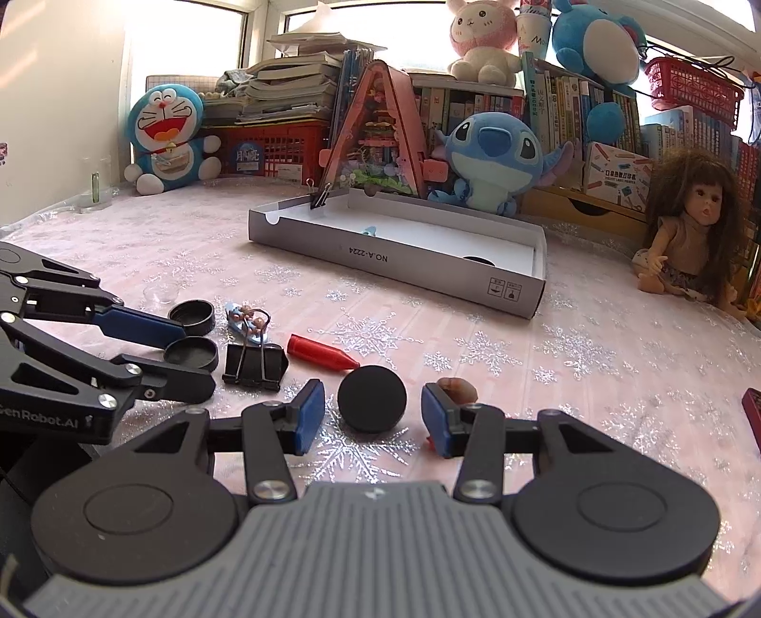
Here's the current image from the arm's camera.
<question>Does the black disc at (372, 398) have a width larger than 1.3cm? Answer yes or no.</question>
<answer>yes</answer>
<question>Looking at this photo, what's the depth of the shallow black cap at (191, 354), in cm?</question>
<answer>18.3cm</answer>
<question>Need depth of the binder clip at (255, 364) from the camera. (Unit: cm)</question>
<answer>17.6cm</answer>
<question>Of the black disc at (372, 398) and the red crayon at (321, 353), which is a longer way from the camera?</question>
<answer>the red crayon</answer>
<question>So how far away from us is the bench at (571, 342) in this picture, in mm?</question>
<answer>243mm</answer>
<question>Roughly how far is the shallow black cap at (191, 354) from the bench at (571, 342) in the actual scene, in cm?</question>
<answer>26.3cm</answer>
